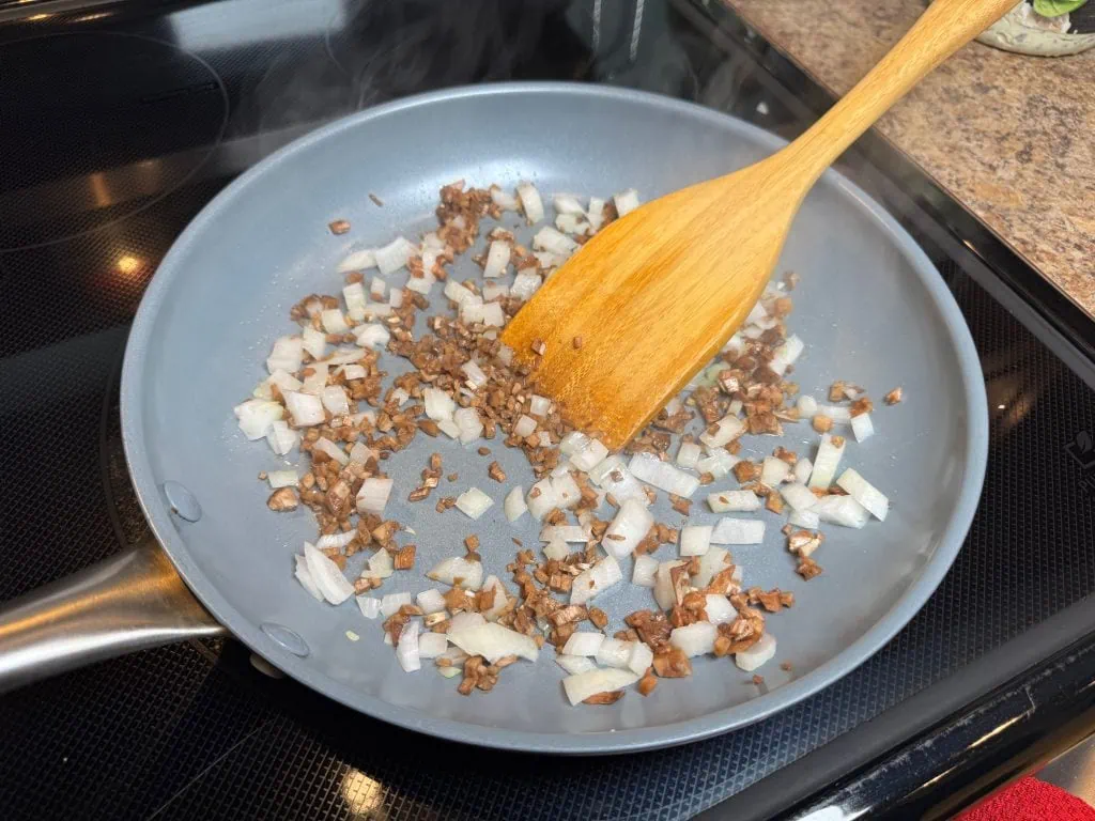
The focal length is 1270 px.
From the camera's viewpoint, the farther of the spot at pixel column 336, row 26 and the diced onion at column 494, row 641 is the spot at pixel column 336, row 26.
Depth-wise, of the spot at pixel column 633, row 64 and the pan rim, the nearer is the pan rim.
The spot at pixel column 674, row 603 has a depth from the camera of 42 cm.
